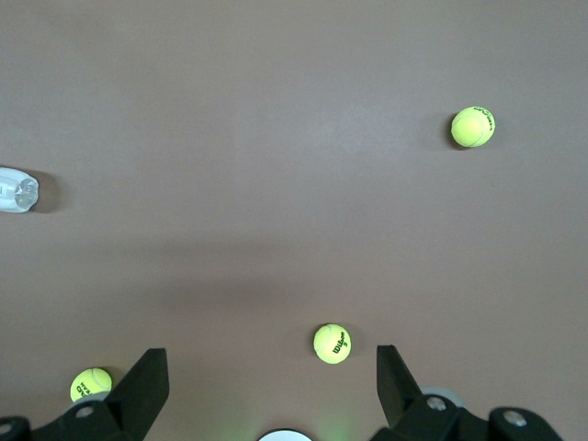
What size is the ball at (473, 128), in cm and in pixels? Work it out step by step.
Actual span: about 6.6 cm
Endpoints: (473, 107), (473, 147)
Apparent span = 147 - 107 = 40 px
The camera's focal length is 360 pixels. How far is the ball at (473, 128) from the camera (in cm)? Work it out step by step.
Depth = focal length * actual span / apparent span = 360 * 6.6 / 40 = 59.4 cm
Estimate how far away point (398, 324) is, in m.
0.68
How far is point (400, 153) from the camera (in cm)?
64.1
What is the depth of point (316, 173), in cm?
64.7
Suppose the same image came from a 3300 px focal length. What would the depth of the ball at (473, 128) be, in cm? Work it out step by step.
Depth = focal length * actual span / apparent span = 3300 * 6.6 / 40 = 544.5 cm
